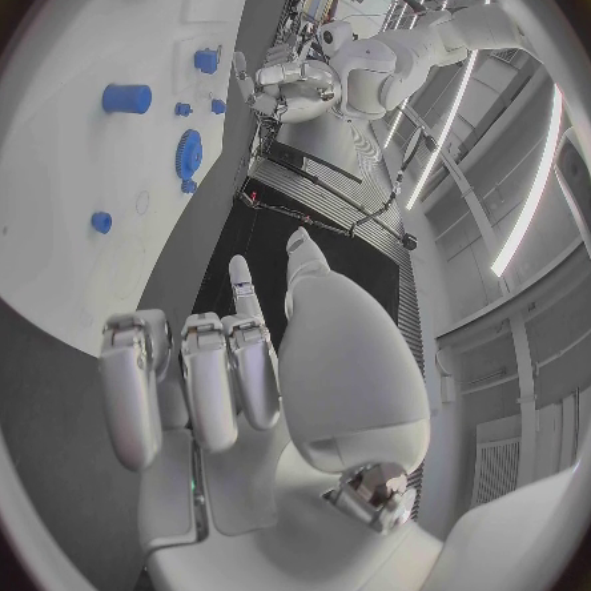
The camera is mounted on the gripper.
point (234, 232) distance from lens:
0.940m
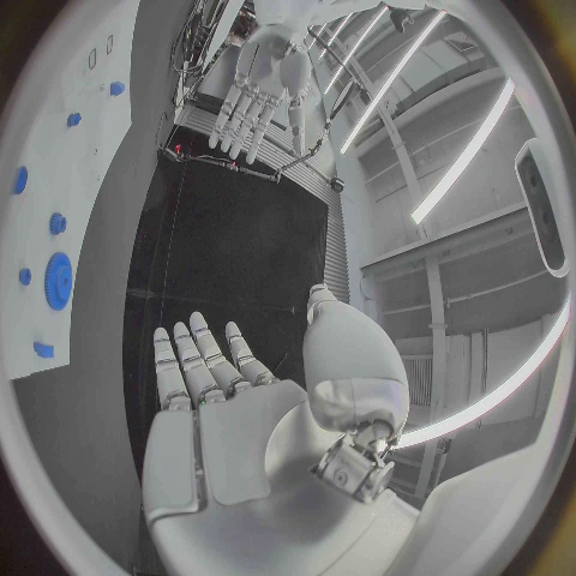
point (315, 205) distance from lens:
1.373m
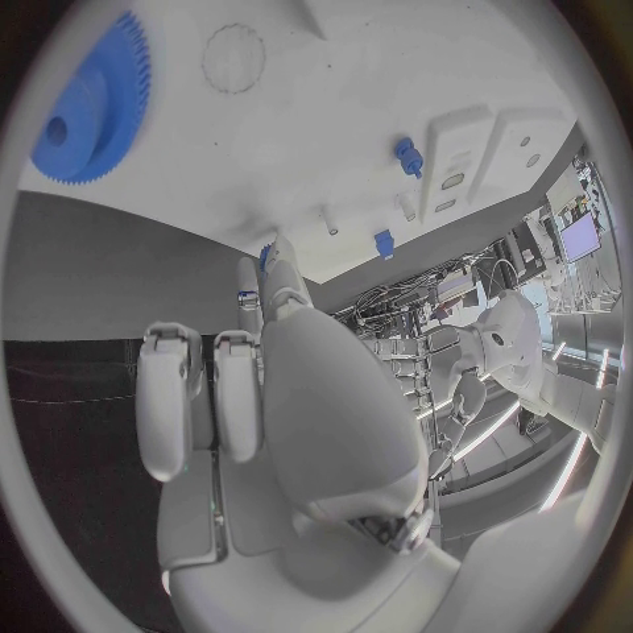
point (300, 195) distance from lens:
0.111m
